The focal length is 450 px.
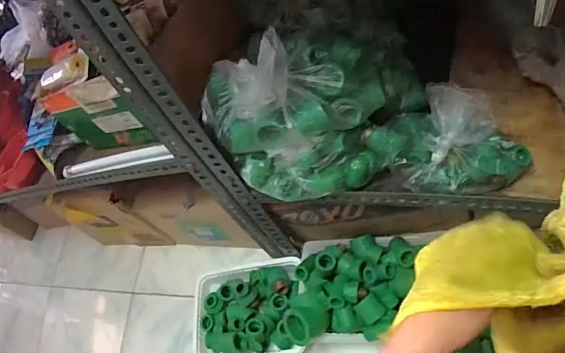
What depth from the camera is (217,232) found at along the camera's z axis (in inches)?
39.17

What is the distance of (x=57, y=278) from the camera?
131.4cm

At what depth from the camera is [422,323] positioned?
29.1 cm

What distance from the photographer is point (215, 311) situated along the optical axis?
3.124 ft

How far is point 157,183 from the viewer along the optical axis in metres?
0.856

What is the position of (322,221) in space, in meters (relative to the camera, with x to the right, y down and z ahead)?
(0.071, 0.081, 0.794)

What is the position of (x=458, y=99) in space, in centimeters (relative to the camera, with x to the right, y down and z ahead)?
(22.6, -11.0, 56.4)

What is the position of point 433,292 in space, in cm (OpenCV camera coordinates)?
(10.8, 8.3, 30.0)

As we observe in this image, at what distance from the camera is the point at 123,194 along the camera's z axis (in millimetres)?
932

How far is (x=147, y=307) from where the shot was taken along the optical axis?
1.061 m

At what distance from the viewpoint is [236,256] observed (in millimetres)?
1078

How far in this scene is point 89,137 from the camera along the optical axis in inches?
32.05
